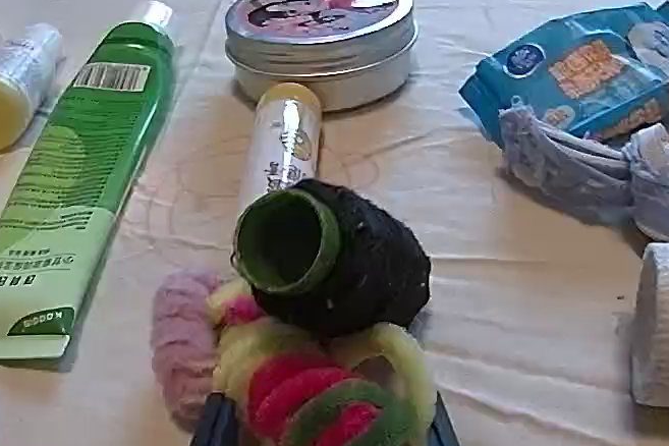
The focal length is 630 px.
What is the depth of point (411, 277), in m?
0.12
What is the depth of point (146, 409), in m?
0.14
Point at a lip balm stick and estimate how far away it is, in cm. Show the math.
Location: (284, 142)
Endpoints: (249, 147), (319, 161)
Size in the image = sqrt((319 - 249)^2 + (161 - 147)^2) = 71 px
Actual size ≈ 2.0 cm
Distance from the camera = focal length * actual size / size in the image = 630 * 2.0 / 71 = 17.7 cm
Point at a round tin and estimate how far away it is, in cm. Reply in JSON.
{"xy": [320, 30], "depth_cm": 19.5}
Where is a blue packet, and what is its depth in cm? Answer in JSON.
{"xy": [600, 70], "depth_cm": 17.8}
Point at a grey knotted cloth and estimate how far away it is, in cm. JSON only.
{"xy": [646, 192], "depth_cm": 14.2}
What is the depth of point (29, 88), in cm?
21.9
